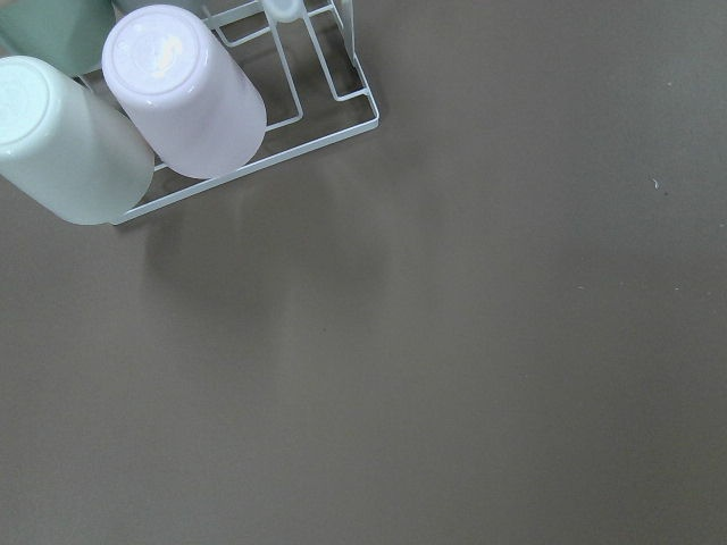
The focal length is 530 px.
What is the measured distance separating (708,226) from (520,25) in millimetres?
222

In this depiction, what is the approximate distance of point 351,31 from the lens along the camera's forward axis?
1.318 feet

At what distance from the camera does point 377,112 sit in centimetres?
41.7

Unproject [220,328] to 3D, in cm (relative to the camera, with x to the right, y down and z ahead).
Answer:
(-11.0, 4.1, 40.6)

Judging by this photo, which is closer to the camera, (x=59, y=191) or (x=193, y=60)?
(x=193, y=60)

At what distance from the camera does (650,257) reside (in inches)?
16.24

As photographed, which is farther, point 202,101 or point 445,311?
point 445,311

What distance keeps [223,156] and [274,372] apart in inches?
6.63

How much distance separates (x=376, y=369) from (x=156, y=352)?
0.169 m

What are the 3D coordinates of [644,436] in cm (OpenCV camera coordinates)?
(21.0, 12.1, 39.4)

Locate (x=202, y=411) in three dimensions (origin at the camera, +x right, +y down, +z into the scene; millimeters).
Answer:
(-121, 102, 398)

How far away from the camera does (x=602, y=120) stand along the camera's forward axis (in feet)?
1.403

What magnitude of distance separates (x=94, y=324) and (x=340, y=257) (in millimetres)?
196

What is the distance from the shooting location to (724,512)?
0.387 meters

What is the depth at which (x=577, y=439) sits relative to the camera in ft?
1.293

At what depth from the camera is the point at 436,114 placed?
42.9cm

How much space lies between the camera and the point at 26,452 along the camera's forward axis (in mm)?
394

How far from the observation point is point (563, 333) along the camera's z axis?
40.5cm

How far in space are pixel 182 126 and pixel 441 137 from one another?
0.713 ft

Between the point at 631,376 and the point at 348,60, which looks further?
the point at 348,60

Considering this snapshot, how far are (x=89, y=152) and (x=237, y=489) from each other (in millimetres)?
254

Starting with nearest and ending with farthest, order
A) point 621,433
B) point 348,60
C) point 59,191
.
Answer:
1. point 59,191
2. point 621,433
3. point 348,60

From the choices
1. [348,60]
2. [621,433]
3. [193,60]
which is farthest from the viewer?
[348,60]
